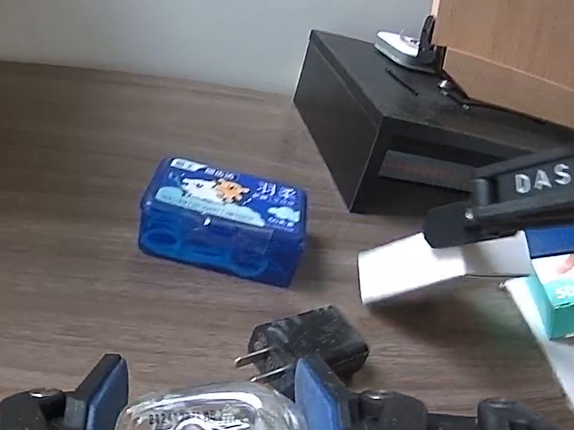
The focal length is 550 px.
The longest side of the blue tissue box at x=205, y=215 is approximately 87 mm.
